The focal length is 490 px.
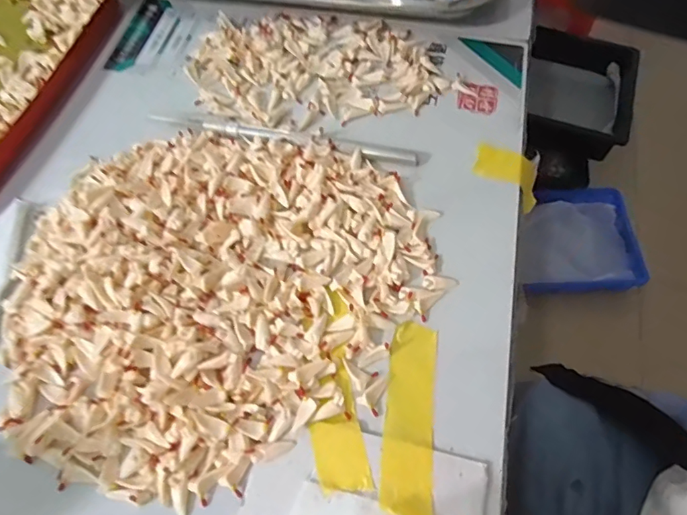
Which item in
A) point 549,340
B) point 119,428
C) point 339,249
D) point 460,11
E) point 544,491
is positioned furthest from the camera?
point 549,340

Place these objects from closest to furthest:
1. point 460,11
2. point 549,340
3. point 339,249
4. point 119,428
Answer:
point 119,428, point 339,249, point 460,11, point 549,340

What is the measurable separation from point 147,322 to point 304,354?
0.222ft

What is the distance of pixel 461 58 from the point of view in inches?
11.62

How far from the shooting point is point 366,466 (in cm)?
19.1

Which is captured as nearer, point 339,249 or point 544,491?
point 339,249

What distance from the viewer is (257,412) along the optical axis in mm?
201

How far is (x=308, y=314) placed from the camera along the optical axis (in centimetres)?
22.2

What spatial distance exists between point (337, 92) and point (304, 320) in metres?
0.139

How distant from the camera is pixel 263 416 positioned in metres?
0.201

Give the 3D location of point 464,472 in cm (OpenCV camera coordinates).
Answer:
(4.7, 8.4, 18.9)

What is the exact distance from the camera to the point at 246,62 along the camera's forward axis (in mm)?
294

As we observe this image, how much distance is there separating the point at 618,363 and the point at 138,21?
1.004 meters

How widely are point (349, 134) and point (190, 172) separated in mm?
87

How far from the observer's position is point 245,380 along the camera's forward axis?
202 mm

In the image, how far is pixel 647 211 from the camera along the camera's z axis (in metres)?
1.497

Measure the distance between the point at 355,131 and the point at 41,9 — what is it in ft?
0.730

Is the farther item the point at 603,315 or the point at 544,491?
the point at 603,315

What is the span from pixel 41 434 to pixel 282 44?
23.8 centimetres

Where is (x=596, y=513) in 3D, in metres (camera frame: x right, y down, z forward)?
(0.166, 0.168, 0.311)

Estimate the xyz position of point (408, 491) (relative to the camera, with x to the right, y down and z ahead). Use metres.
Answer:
(0.025, 0.089, 0.184)

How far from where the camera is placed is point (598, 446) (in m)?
0.334

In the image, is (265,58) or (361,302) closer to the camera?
(361,302)
